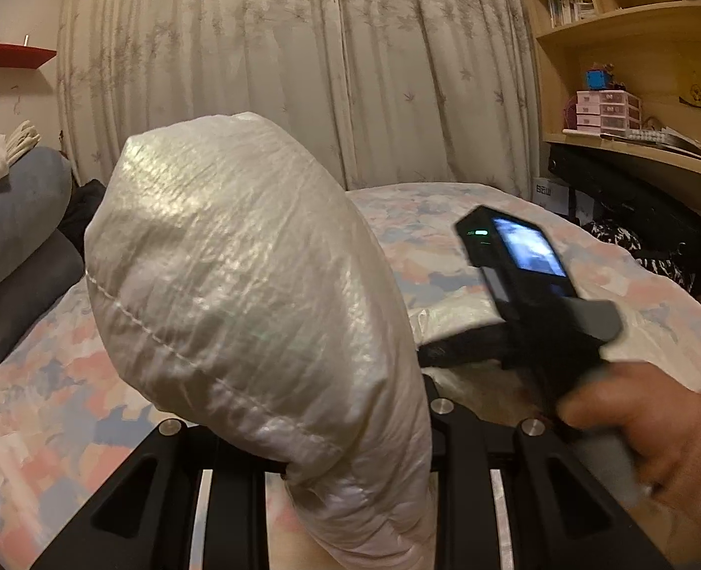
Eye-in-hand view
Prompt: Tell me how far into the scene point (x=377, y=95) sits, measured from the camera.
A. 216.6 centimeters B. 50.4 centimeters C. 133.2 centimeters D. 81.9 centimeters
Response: C

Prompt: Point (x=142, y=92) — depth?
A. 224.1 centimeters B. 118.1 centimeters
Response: B

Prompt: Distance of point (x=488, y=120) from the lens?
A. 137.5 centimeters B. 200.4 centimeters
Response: A

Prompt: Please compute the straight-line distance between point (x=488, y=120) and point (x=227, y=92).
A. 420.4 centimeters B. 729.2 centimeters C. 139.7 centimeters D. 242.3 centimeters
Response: C

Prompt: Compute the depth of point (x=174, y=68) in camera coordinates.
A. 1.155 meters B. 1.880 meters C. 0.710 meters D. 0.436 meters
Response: A

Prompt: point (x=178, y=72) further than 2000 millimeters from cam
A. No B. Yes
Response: A

